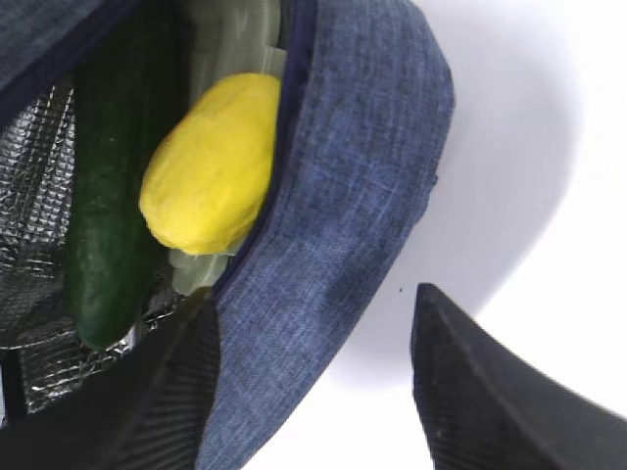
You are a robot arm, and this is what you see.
Comparing how far point (x=605, y=446) and point (x=549, y=182) are from the camera, the farther is point (x=549, y=182).
Point (x=451, y=264) appears at a camera distance of 19.8 cm.
Along the camera's viewing axis, point (x=130, y=453) is 6.5 cm out.
As far as I can tell, point (x=431, y=53) is 12.8 cm from the camera.
Point (x=428, y=78) sits 12.4 cm from the camera.
Point (x=91, y=426) appears at a camera distance of 6.5 cm.
The vector from point (x=130, y=453) to point (x=451, y=264) has a length of 15.5 cm.
